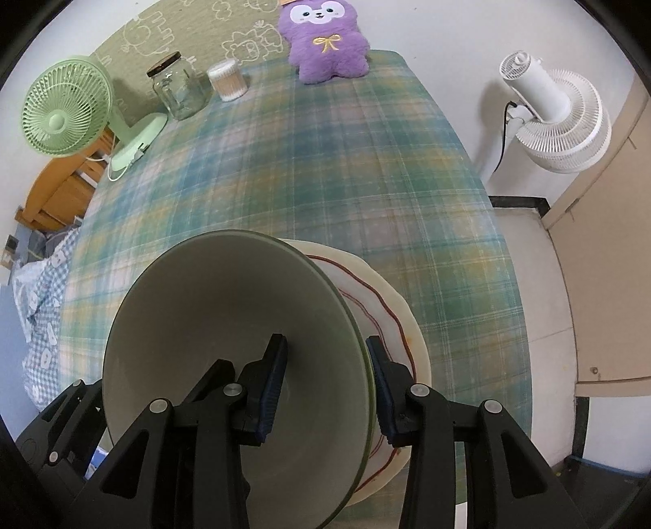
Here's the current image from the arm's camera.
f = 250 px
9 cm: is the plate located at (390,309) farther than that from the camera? Yes.
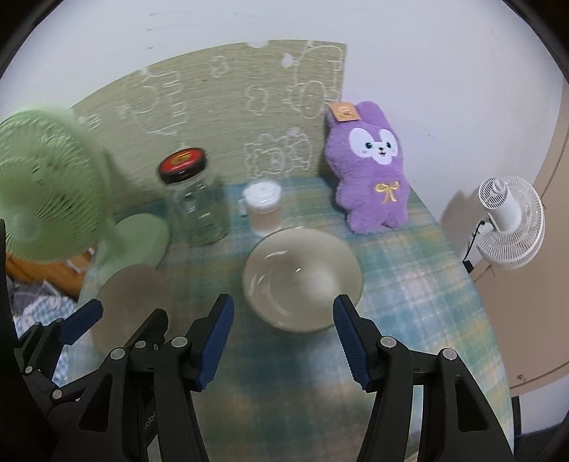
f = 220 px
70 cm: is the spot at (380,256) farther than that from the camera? No.
